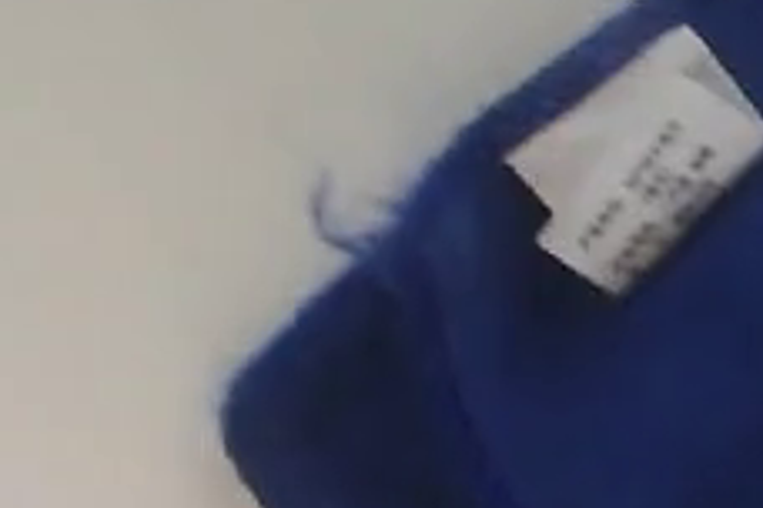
[request] What is the longest dimension of the small white tag, in centimetres? Return JSON.
[reply] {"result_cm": 3.0}
[request] gripper aperture needed for the small white tag, in centimetres? Return JSON.
[reply] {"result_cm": 2.0}
[request] Estimate how far from the lens the small white tag is. In centimetres, please. Return JSON.
[reply] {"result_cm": 19.8}
